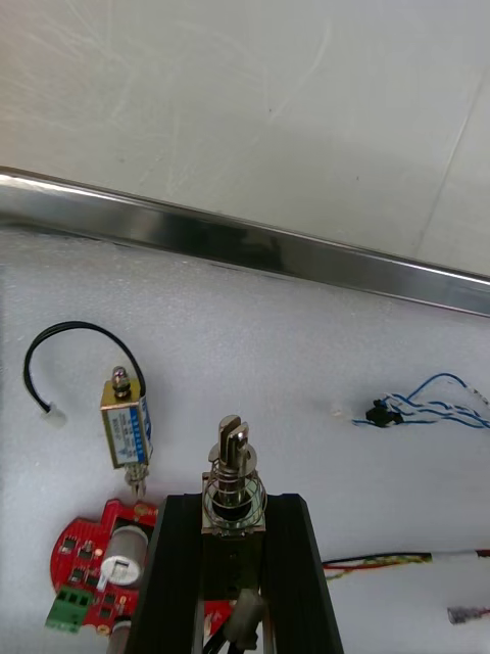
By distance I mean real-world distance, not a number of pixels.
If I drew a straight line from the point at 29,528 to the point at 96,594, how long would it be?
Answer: 4.6 cm
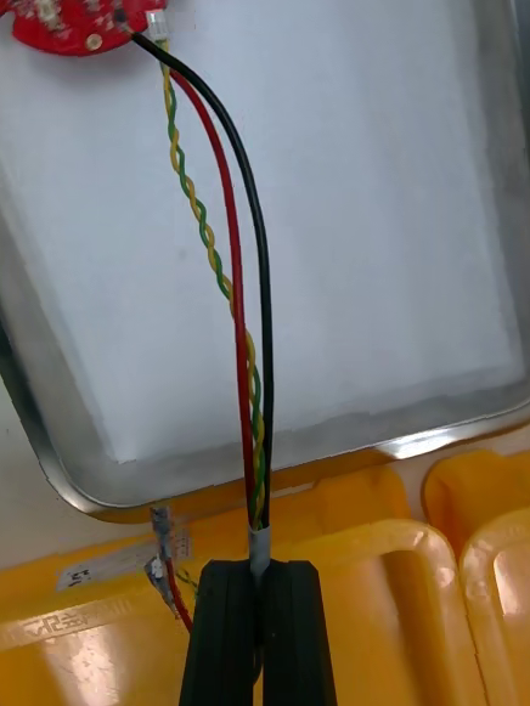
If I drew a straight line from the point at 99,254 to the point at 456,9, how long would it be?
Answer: 19.4 cm
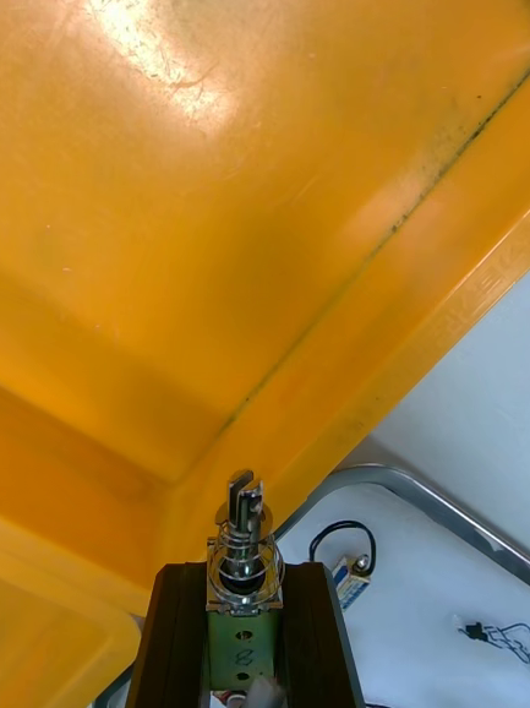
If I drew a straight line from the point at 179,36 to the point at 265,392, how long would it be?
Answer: 15.5 cm
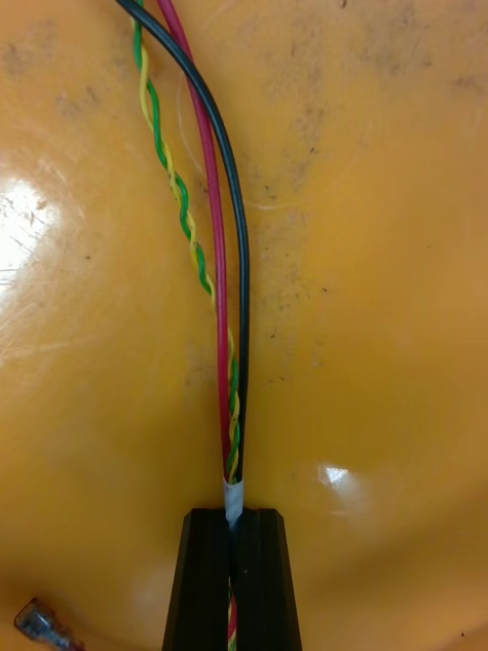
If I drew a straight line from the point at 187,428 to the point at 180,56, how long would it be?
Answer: 6.9 cm
